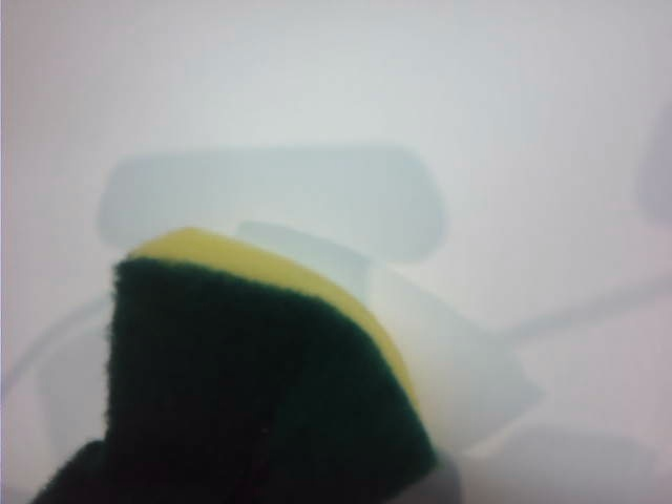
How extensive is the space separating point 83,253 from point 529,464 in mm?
119

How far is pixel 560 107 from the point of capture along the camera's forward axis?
0.305 ft

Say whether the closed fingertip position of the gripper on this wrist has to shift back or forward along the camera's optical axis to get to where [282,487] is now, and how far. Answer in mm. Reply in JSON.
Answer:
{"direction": "back", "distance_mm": 20}

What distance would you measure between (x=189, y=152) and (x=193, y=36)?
29 millimetres

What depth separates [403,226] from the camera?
102 millimetres

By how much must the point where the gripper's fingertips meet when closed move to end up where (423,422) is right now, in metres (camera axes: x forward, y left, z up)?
(0.002, -0.026, 0.002)

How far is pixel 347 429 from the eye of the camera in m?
0.078

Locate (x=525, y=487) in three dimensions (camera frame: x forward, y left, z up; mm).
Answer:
(92, -35, -46)

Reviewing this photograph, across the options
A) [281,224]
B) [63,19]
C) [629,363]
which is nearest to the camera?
[629,363]

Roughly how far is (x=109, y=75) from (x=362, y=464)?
4.58 inches

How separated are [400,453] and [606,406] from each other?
3.9 centimetres

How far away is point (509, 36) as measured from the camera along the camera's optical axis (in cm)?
9.7

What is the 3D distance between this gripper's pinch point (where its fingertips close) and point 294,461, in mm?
21

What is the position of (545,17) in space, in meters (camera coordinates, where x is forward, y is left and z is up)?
(0.095, -0.040, 0.046)

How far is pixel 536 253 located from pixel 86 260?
0.112m

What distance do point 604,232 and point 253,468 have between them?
0.075 metres

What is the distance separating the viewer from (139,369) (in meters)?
0.084

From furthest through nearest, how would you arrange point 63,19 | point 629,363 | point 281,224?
point 63,19
point 281,224
point 629,363

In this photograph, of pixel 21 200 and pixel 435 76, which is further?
pixel 21 200

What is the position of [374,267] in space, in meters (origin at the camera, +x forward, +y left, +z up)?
(0.103, -0.007, -0.004)

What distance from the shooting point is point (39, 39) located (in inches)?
5.41

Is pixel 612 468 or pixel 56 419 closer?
pixel 612 468

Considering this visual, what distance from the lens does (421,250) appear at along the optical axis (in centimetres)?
10.0

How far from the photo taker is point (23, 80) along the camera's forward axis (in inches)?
5.45

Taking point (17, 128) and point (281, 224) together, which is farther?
point (17, 128)

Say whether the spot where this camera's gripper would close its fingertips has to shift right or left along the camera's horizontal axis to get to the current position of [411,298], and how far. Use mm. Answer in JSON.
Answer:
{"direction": "right", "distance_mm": 23}

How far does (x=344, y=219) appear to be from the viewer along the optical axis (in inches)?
4.17
